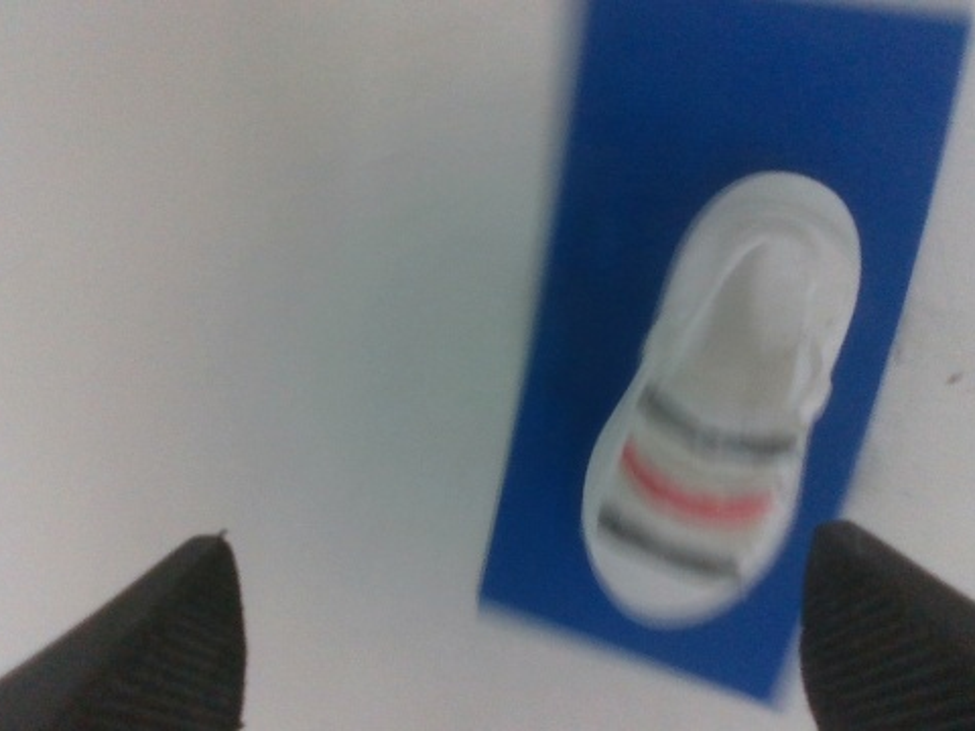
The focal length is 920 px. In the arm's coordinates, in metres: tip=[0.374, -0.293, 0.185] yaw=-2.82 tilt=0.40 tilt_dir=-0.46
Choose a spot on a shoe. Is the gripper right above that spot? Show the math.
Shoe: at (675, 508)
Spot straight below the gripper: (662, 412)
Offset right in the image ~ 0.003 m
Offset up in the image ~ -0.026 m
Image right, in the arm's axes = (cos(yaw), sin(yaw)) = (cos(-2.82), sin(-2.82)) = (-0.949, -0.316)
Image up, in the arm's axes = (-sin(yaw), cos(yaw)) = (0.316, -0.949)
Move = offset right * image right + offset up * image up = 0.003 * (-0.949, -0.316) + (-0.026) * (0.316, -0.949) = (-0.011, 0.024) m
Goal = tip + move = (0.374, -0.293) + (-0.011, 0.024) = (0.363, -0.269) m
Distance to move = sqrt((-0.011)**2 + 0.024**2) = 0.026 m
Lined up (within 0.02 m)? 0.026 >= 0.02, so no
